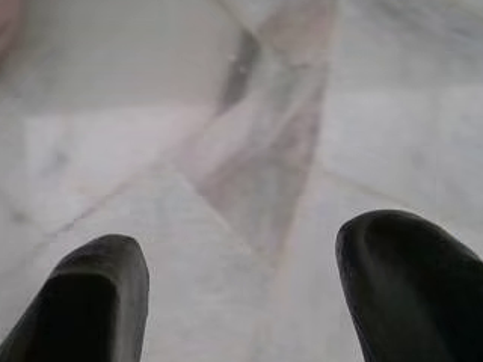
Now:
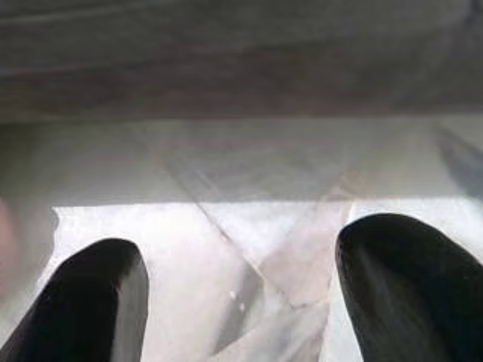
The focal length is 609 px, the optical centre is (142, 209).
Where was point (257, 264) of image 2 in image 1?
[254, 29]
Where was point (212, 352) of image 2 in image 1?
[216, 114]
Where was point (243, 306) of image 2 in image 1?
[244, 69]
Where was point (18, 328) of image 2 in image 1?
on the gripper
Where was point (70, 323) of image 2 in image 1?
on the gripper
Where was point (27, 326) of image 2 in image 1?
on the gripper
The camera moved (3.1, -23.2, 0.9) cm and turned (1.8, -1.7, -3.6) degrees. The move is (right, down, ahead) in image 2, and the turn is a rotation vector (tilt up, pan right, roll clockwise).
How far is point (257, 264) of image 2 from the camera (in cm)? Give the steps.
Same point in image 1: (254, 29)
Lens distortion: small
With the camera's turn undone = (254, 29) rotated by (-1.8, 1.7, 3.6) degrees = (282, 56)
Parallax in y = 56 - 264 = -208 px
Pixels from centre = 56 - 209 = -153 px
Depth = (focal length × move down - pixels from centre × move ahead) / parallax = (609 × (-23.2) - (-153) × 0.9) / (-208) = (-14128.8 - (-137.7)) / (-208) = -13991.1 / (-208) = 67.3 cm
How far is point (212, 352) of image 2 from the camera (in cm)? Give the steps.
Same point in image 1: (216, 114)
Lens distortion: small
With the camera's turn undone = (216, 114) rotated by (-1.8, 1.7, 3.6) degrees = (239, 139)
Parallax in y = 139 - 352 = -213 px
Pixels from centre = 139 - 209 = -70 px
Depth = (focal length × move down - pixels from centre × move ahead) / parallax = (609 × (-23.2) - (-70) × 0.9) / (-213) = (-14128.8 - (-63)) / (-213) = -14065.8 / (-213) = 66.0 cm
